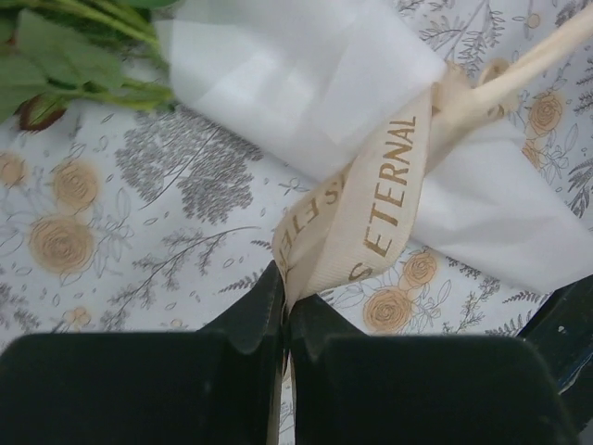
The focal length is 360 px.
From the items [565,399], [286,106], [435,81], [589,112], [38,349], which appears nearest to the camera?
[38,349]

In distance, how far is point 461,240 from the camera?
23.7 centimetres

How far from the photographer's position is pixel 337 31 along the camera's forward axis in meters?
0.175

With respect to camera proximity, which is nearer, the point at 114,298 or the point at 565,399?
the point at 114,298

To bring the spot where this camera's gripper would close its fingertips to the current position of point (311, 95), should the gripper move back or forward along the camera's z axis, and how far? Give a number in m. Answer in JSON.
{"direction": "forward", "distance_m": 0.040}

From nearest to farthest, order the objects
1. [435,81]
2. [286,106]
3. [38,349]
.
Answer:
[38,349] < [435,81] < [286,106]

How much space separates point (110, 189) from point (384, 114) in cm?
17.4

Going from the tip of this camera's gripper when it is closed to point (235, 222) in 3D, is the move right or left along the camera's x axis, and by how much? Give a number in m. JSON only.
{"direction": "left", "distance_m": 0.035}

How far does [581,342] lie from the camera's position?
0.321m

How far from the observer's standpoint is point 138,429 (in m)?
0.029

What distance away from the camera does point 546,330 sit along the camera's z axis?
31.3 centimetres

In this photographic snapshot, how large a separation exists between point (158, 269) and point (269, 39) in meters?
0.162

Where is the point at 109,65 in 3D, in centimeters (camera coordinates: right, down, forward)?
(-9.9, -8.8, 19.8)

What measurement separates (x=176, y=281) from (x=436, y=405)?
243 mm

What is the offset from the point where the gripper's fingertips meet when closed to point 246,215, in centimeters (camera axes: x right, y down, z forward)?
(-2.8, -2.5, 10.1)

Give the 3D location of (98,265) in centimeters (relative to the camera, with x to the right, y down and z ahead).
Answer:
(-12.8, 2.7, 24.3)

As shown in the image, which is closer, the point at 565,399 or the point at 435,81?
the point at 435,81

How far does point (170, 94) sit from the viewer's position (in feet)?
0.710

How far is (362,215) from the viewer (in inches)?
3.92

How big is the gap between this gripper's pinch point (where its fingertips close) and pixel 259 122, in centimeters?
9.2

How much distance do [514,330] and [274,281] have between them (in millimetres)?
283

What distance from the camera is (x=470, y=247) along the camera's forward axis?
0.792 feet

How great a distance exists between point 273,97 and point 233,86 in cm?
2.3

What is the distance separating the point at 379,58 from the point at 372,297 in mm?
172

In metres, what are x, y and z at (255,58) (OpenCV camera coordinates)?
(-0.018, -0.088, 0.190)

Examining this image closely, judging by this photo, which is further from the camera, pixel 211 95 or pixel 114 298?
pixel 114 298

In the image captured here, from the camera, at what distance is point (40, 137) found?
0.725 feet
